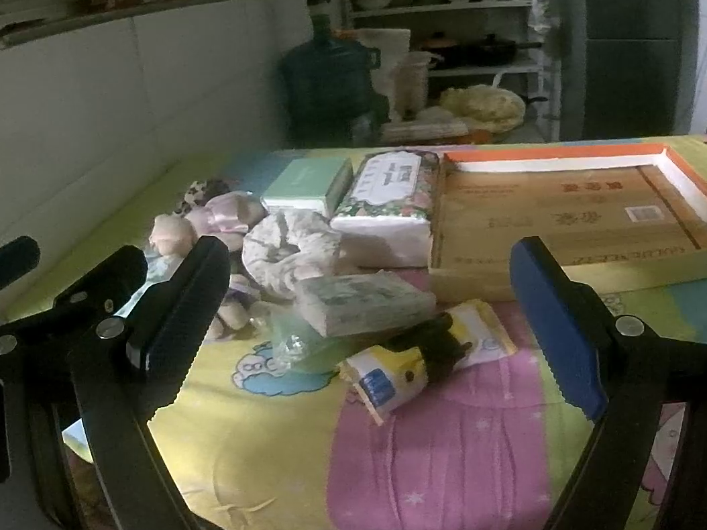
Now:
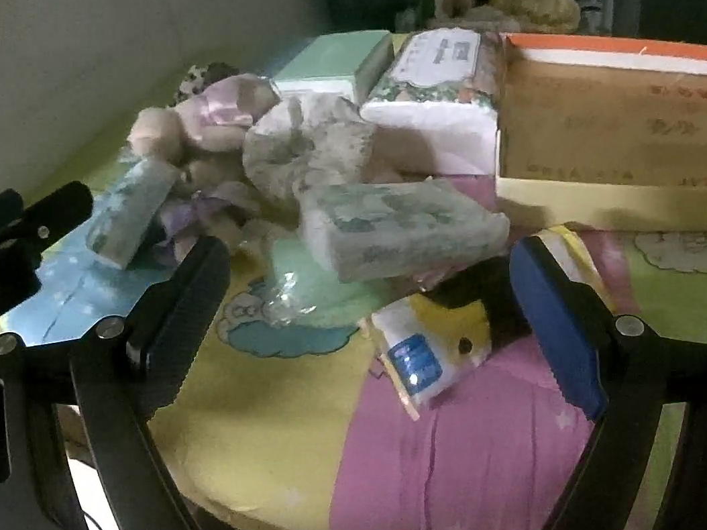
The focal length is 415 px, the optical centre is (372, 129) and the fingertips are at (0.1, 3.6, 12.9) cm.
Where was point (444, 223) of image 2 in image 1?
[390, 299]
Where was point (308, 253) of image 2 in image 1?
[301, 321]
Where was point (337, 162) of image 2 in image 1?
[316, 261]
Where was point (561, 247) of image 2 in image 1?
[476, 315]
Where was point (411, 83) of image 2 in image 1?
[367, 202]
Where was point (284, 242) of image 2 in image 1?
[282, 315]
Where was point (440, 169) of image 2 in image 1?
[388, 264]
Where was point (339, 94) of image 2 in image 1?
[314, 210]
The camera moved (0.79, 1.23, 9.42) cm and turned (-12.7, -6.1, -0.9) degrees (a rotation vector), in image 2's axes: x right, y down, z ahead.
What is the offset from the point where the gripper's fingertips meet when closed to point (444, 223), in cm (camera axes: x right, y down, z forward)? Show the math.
In image 1: (390, 299)
Lens distortion: too large to triangulate
Estimated depth ≈ 15.8 cm
Right of the camera = (x - centre x) * depth / focal length = (444 - 372) * 15.8 / 415 = 2.7 cm
Down from the camera = (y - centre y) * depth / focal length = (223 - 129) * 15.8 / 415 = 3.6 cm
Offset = (right, down, depth) - fingertips = (2.7, 3.6, 15.8) - (0.1, 3.6, 12.9) = (2.6, 0.0, 2.9) cm
Would the fingertips close on that exact spot? no
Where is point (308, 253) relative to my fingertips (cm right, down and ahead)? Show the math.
In image 1: (301, 321)
Lens distortion: too large to triangulate
Estimated depth ≈ 16.5 cm
Right of the camera ≈ -2.7 cm
Down from the camera ≈ 5.2 cm
Offset = (right, down, depth) - fingertips = (-2.7, 5.2, 16.5) - (0.1, 3.6, 12.9) = (-2.8, 1.6, 3.6) cm
Would the fingertips close on that exact spot? no
